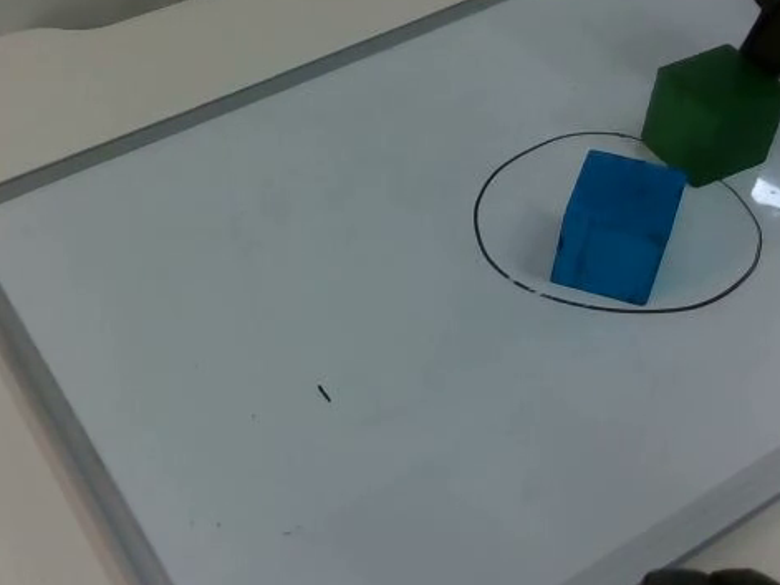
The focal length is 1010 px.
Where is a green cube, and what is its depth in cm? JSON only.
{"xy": [716, 110], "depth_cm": 53.2}
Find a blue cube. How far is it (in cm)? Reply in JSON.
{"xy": [620, 217], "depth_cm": 48.2}
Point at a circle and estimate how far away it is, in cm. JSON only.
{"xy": [716, 246], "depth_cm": 53.6}
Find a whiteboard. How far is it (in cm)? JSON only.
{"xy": [376, 466], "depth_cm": 45.6}
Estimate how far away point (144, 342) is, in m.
0.513
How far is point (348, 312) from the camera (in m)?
0.519
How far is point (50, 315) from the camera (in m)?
0.528
